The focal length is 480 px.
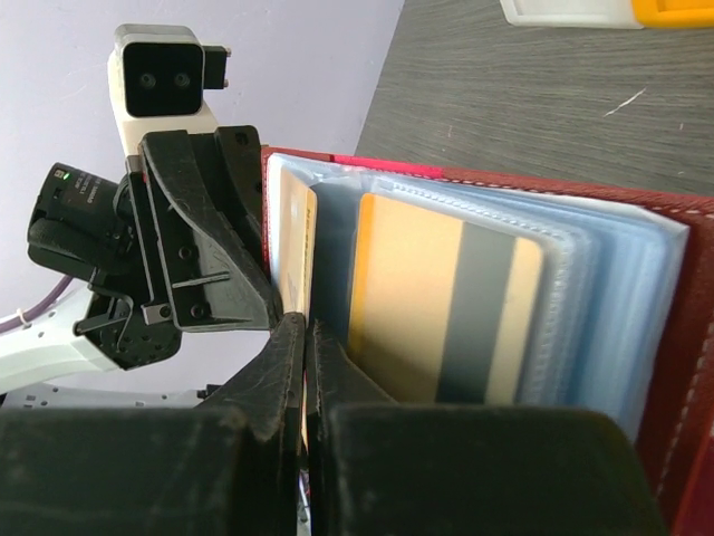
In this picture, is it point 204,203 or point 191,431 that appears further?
point 204,203

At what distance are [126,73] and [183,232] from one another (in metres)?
0.086

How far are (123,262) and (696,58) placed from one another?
13.57 inches

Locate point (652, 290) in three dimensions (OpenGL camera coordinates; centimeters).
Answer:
(4.5, -0.4, -7.7)

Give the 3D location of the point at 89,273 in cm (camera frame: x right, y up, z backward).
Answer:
(-17.7, -0.3, -30.4)

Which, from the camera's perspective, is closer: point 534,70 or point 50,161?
point 534,70

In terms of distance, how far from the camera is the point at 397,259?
11.0cm

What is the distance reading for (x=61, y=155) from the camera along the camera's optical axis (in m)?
0.642

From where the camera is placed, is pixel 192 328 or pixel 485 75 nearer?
pixel 192 328

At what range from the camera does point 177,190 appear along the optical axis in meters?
0.218

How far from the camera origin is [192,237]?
23.3 cm

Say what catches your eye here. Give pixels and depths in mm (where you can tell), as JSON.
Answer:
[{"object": "tan card", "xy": [292, 240]}, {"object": "striped card", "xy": [421, 302], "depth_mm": 105}]

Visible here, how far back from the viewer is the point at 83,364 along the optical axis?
0.359 metres

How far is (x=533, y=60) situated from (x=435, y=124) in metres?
0.132

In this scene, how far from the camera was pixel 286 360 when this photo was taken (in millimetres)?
100

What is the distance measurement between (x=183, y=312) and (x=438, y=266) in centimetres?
16.6

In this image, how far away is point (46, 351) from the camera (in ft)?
1.143

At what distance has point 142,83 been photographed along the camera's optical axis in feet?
0.787
